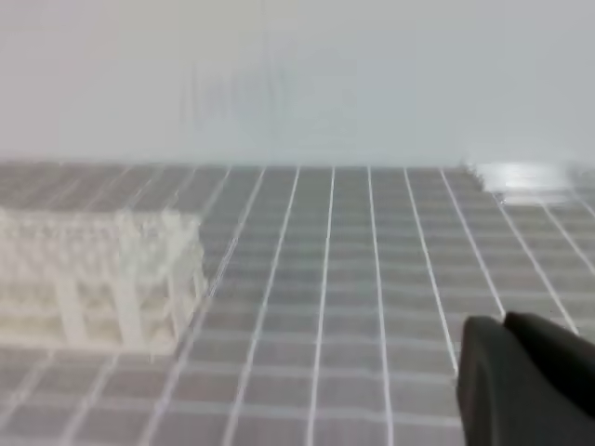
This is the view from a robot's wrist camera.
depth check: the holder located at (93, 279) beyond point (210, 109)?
no
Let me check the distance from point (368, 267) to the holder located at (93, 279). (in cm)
24.6 centimeters
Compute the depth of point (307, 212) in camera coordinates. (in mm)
631 millimeters
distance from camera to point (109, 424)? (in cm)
34.4 centimeters
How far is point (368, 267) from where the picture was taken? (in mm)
514 millimeters
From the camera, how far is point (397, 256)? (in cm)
53.2 centimeters
